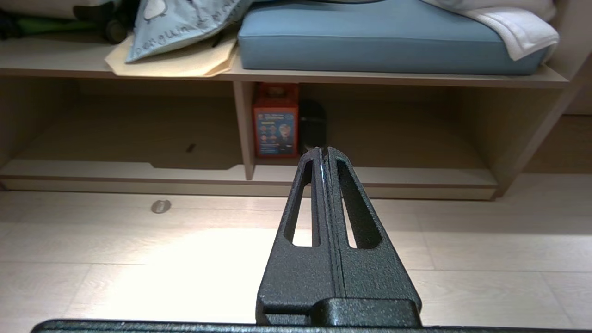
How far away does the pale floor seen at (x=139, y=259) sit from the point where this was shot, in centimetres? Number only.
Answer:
82.8
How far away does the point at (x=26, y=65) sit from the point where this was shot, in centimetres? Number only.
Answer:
70.9
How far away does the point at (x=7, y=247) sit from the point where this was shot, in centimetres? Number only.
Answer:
84.7
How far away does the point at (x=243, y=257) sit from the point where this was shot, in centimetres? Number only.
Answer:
83.9
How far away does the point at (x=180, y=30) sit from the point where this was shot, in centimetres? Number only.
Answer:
72.8
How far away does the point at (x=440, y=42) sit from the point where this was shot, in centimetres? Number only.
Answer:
68.0
